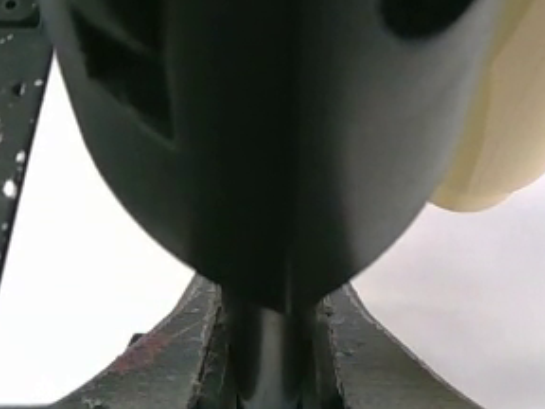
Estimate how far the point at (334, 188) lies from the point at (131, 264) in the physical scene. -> 31.6 cm
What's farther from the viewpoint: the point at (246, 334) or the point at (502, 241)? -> the point at (502, 241)
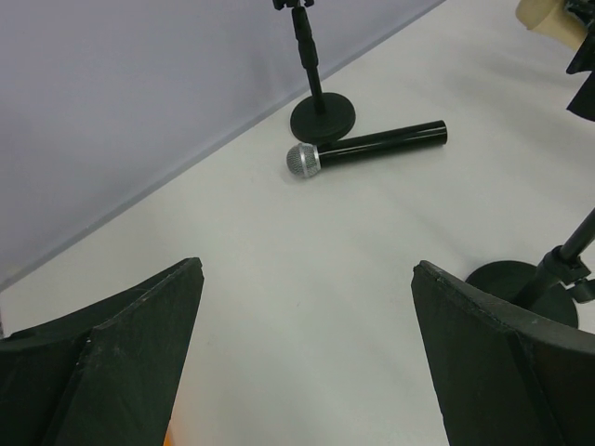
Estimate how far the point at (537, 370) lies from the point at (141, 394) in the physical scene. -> 9.5 cm
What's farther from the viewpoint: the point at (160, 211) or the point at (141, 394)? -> the point at (160, 211)
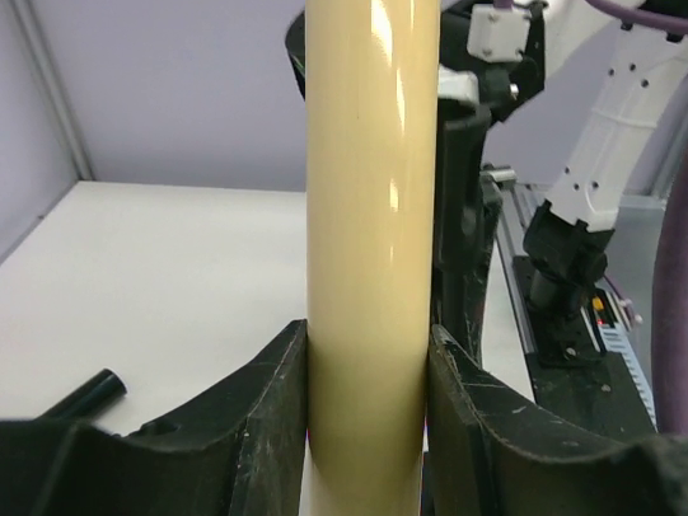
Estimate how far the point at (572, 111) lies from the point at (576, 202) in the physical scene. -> 35.6 cm
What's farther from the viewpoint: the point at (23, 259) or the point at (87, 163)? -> the point at (87, 163)
